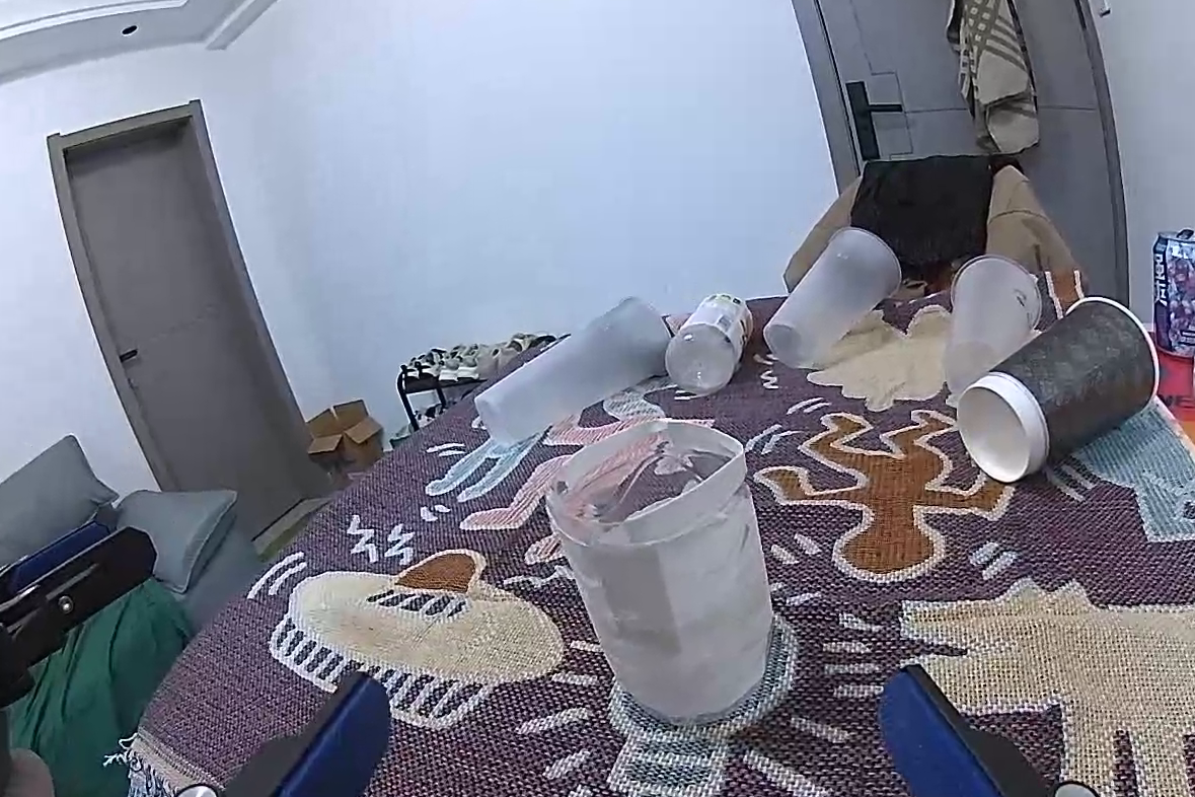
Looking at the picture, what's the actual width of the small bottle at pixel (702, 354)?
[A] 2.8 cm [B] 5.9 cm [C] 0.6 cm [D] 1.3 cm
B
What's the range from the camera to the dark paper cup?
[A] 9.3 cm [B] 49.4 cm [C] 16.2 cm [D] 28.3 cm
D
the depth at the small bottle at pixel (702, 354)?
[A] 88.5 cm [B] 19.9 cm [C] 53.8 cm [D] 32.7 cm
C
